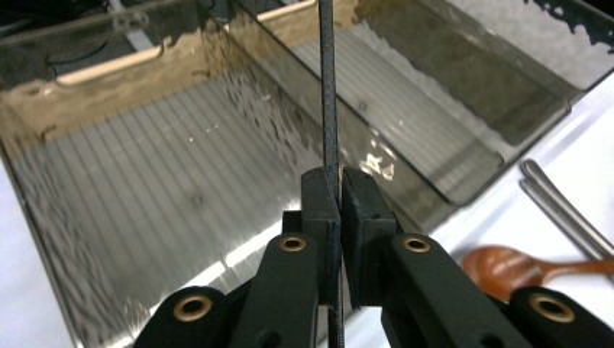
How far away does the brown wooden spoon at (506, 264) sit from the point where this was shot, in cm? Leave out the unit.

22.6

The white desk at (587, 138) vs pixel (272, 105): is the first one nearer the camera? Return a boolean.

False

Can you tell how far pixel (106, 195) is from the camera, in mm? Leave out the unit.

237

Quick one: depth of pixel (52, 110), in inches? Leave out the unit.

9.7

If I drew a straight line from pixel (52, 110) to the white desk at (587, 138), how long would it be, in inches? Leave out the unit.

20.0

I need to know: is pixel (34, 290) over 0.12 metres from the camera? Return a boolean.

True

